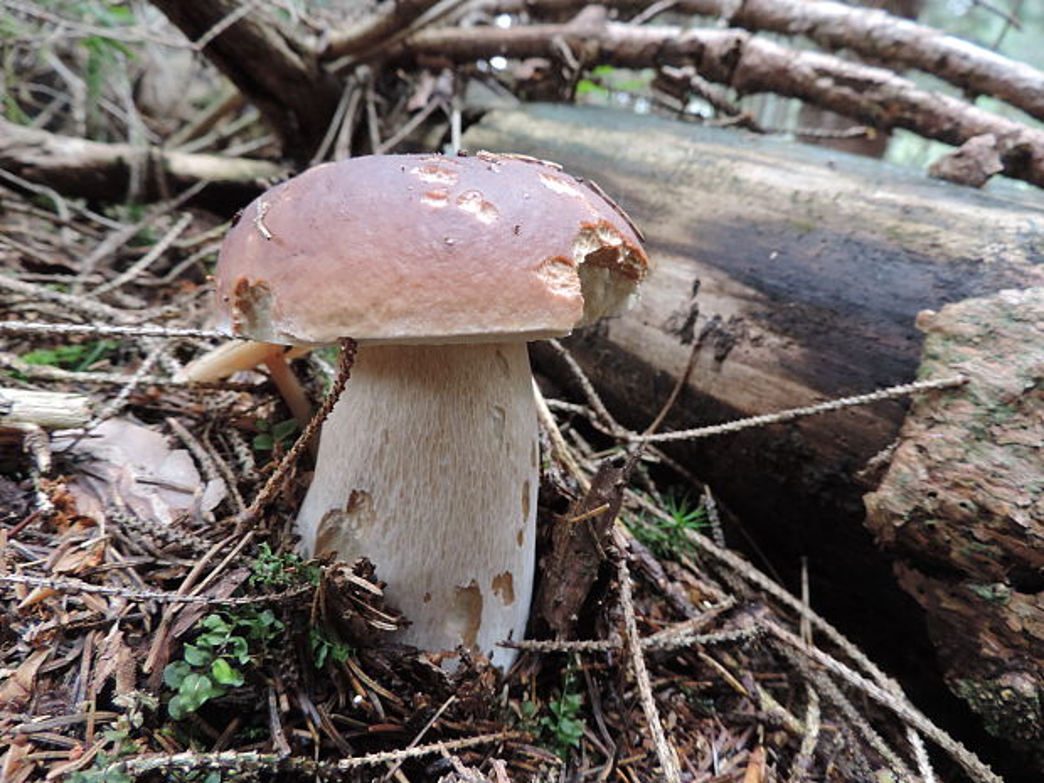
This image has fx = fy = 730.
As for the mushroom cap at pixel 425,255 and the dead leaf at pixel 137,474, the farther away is the dead leaf.
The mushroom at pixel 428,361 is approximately 13 cm in width.
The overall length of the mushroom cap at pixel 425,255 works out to 10 cm.
